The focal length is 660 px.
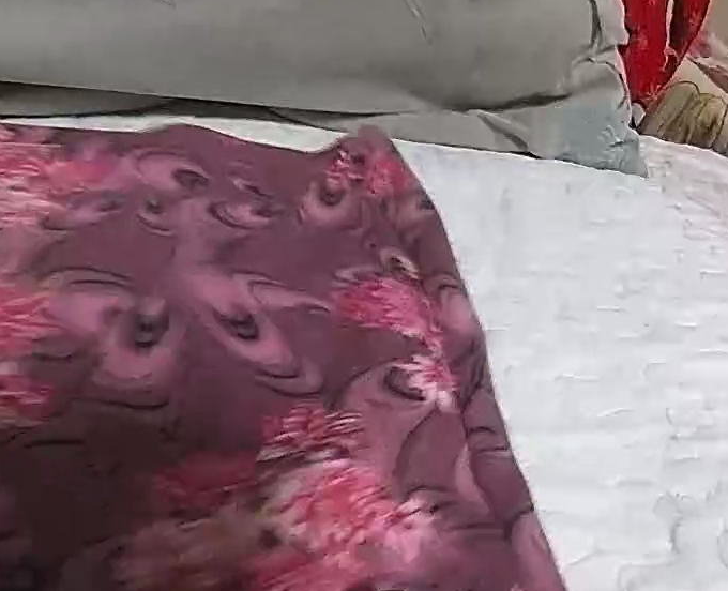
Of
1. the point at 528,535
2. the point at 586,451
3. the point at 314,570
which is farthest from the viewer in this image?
the point at 586,451

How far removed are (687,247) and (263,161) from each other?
0.186 m

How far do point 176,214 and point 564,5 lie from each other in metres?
0.203

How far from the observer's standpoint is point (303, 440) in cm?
14.5

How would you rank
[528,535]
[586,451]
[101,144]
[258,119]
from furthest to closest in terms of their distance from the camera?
1. [258,119]
2. [101,144]
3. [586,451]
4. [528,535]

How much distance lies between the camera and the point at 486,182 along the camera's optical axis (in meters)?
0.269

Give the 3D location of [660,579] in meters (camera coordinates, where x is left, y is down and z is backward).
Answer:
(-0.081, 0.067, -0.147)

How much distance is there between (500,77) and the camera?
0.922ft

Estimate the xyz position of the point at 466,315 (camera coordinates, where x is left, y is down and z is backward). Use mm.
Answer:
(-30, 5, -189)

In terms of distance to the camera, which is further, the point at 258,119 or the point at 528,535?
the point at 258,119

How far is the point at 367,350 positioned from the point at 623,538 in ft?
0.276

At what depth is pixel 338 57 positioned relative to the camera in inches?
10.24

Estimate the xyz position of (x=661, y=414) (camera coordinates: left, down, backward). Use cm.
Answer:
(-9.5, 3.2, -18.9)

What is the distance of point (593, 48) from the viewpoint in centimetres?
28.5

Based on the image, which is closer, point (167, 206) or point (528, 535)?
point (528, 535)

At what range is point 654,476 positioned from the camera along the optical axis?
0.561 ft

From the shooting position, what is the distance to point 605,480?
0.167 meters

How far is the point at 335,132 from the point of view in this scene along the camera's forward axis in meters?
0.276

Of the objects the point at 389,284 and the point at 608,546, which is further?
the point at 389,284

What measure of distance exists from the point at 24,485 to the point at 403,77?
0.729 ft

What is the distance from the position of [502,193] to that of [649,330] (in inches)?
3.22

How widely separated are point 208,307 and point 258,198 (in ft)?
0.168

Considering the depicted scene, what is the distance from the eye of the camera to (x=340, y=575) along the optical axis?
0.123 m
